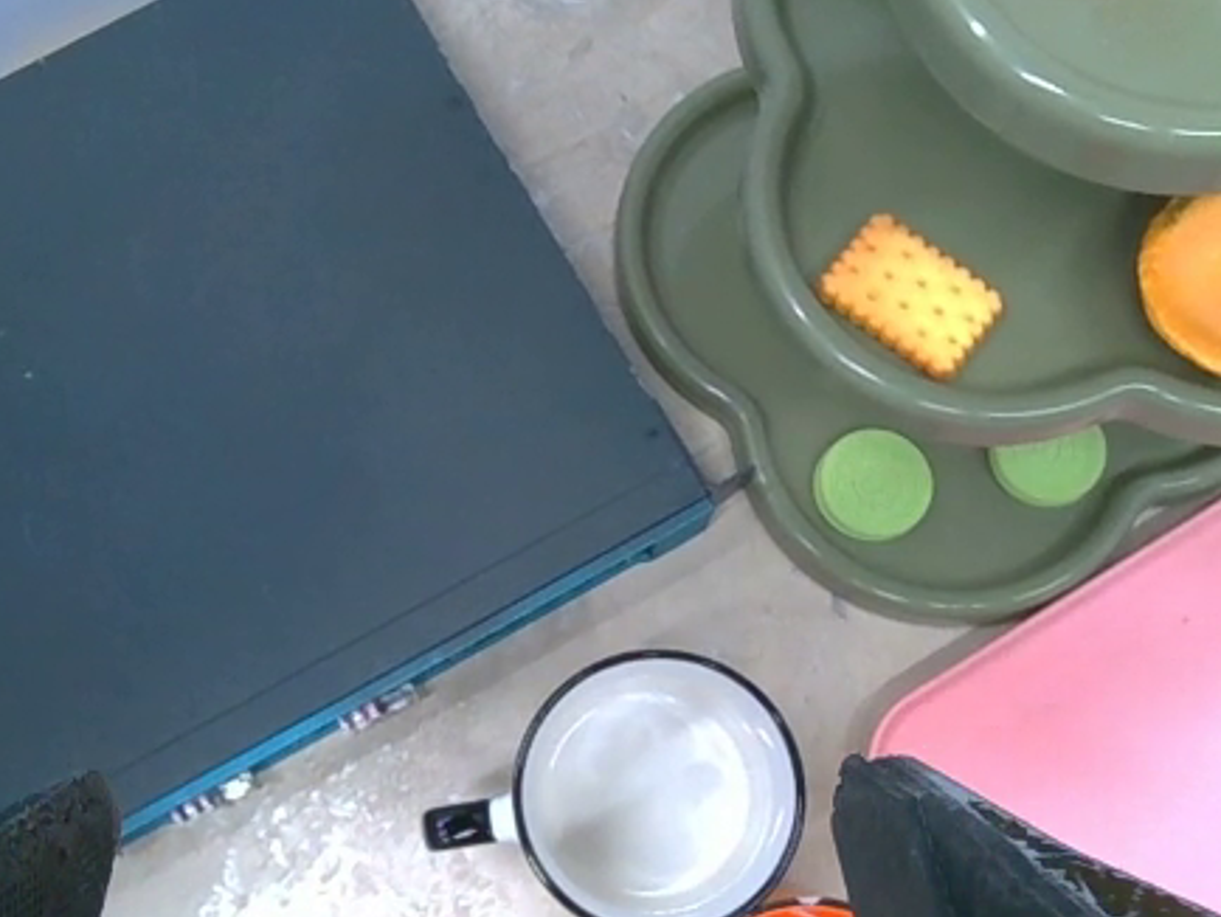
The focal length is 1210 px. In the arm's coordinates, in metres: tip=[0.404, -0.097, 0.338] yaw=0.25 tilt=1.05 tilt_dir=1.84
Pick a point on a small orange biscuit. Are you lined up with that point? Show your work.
Small orange biscuit: at (901, 288)
Where the gripper would land if lowered straight down: (554, 827)
Error right in the image ≈ 0.101 m
Error up in the image ≈ 0.151 m
Image right, in the arm's axes = (cos(yaw), sin(yaw)) = (cos(0.25), sin(0.25)) = (0.969, 0.247)
Image up, in the arm's axes = (-sin(yaw), cos(yaw)) = (-0.247, 0.969)
Move = error right × image right + error up × image up = 0.101 × (0.969, 0.247) + 0.151 × (-0.247, 0.969) = (0.061, 0.171) m
Goal = tip + move = (0.404, -0.097) + (0.061, 0.171) = (0.465, 0.074) m
Length of the move = √(0.061² + 0.171²) = 0.182 m
Lined up (within 0.02 m)? 0.182 ≥ 0.02, so no
